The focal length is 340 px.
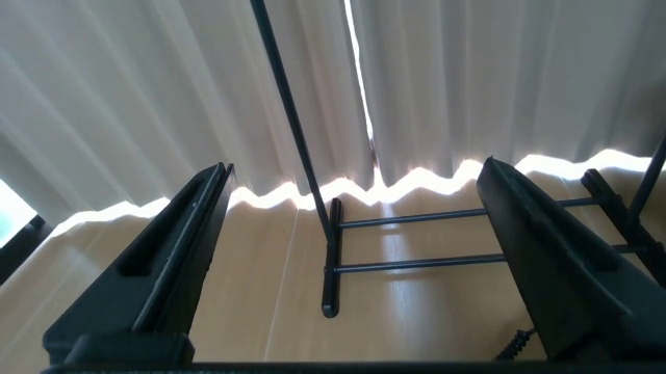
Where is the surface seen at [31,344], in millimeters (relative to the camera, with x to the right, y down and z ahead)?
(-874, 467, 1006)

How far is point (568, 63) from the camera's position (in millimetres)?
822

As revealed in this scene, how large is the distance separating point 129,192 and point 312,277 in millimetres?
864

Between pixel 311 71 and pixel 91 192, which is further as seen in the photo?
pixel 91 192

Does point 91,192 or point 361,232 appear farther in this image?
point 91,192

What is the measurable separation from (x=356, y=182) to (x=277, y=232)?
11.93 inches

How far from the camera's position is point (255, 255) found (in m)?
1.033

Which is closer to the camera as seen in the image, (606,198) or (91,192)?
(606,198)

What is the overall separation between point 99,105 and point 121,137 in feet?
0.407

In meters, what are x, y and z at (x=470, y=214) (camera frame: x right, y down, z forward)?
(0.388, 0.078, 0.942)

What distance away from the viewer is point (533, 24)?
2.476ft

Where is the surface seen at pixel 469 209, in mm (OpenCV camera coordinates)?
(393, 65, 960)

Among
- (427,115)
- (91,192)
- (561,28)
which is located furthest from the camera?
(91,192)

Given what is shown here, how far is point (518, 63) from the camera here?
81.4cm

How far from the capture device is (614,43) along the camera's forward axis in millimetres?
773

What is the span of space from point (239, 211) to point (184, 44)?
547mm

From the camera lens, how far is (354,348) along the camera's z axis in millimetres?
769

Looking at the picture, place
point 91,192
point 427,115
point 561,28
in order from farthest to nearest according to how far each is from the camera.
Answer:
point 91,192 → point 427,115 → point 561,28

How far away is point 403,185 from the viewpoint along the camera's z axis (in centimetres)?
108.2

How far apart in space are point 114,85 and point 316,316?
876 mm

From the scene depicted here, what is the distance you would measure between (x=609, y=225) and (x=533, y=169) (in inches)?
9.80

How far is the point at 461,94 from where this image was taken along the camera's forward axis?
35.40 inches

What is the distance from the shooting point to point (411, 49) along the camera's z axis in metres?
0.845
